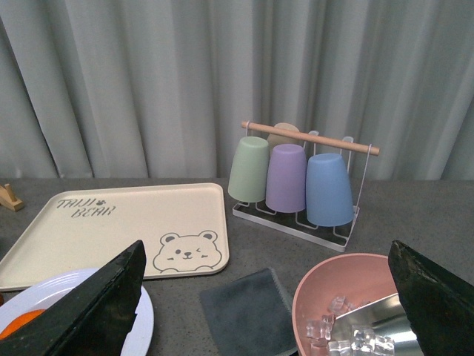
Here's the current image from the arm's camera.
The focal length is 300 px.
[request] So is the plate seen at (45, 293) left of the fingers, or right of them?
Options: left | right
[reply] left
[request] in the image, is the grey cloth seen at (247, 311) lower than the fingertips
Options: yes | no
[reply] yes
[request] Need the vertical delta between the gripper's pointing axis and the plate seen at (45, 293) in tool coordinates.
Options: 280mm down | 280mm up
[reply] 280mm down
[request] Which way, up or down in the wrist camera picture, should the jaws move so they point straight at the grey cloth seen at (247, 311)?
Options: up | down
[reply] down
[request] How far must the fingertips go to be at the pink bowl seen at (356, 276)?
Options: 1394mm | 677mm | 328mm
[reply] 328mm
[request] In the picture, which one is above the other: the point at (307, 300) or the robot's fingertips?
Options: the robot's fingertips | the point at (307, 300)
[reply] the robot's fingertips
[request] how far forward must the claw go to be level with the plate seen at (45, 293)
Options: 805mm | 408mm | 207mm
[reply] 207mm
